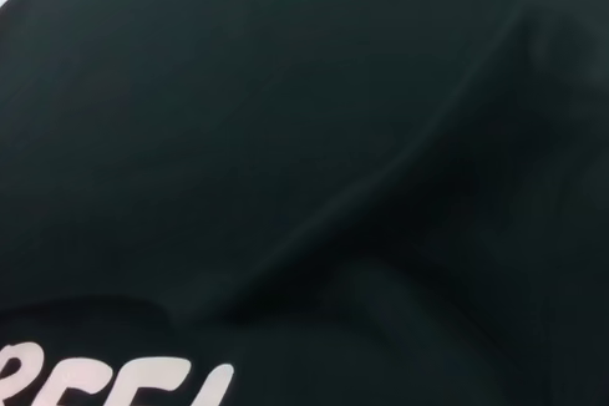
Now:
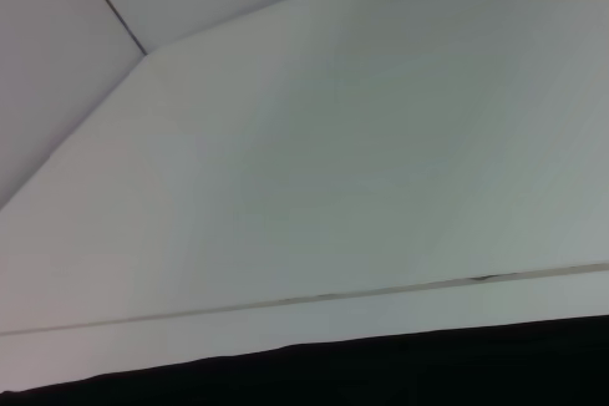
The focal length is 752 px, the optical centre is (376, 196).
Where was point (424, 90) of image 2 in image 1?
out of view
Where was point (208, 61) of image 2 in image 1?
out of view
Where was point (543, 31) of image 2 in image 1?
out of view
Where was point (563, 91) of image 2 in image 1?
out of view
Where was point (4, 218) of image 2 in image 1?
out of view
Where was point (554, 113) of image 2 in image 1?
out of view
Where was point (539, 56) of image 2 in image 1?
out of view
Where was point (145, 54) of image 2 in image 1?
out of view
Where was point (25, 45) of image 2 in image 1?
out of view
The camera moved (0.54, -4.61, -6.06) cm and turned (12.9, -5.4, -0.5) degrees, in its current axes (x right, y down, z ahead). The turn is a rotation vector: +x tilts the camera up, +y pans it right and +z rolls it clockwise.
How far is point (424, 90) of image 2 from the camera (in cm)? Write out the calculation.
Same point in image 1: out of view, so can't triangulate
Estimated depth ≈ 64.7 cm
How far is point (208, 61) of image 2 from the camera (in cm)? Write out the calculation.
Same point in image 1: out of view, so can't triangulate
Estimated depth ≈ 101.1 cm
